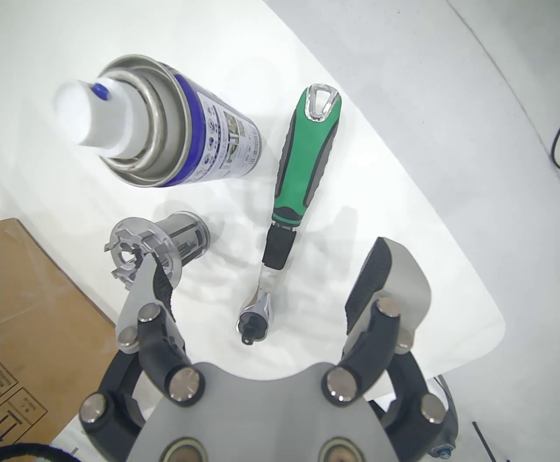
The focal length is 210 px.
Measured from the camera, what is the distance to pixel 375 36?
0.57 meters

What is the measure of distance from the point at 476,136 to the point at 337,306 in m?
0.78

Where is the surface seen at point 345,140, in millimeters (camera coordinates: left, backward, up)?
(-49, -147, 64)

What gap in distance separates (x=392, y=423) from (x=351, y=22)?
0.87m

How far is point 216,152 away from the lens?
94 millimetres

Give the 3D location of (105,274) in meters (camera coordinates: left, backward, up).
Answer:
(0.198, -0.238, -0.050)

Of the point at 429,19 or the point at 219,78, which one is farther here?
the point at 429,19

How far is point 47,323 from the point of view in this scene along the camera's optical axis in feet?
0.69

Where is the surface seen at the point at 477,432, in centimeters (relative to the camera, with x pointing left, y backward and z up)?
(-95.6, -88.2, -94.7)

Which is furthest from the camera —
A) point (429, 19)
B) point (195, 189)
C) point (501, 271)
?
point (501, 271)

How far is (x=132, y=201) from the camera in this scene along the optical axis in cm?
19.7

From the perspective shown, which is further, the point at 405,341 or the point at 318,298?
the point at 318,298

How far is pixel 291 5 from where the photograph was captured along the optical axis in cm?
58.4

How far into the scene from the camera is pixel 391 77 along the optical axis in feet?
1.98

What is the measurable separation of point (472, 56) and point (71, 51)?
895mm

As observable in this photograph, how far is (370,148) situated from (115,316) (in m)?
0.34

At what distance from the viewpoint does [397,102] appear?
62.4cm

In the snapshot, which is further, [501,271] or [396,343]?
[501,271]

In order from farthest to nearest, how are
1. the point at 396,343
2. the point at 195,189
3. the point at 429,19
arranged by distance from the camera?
the point at 429,19 → the point at 195,189 → the point at 396,343

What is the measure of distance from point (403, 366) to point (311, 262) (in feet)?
0.36

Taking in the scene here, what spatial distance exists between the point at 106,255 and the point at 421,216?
307 millimetres

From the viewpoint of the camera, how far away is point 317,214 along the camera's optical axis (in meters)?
0.17

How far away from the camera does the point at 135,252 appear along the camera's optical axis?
13.6 centimetres
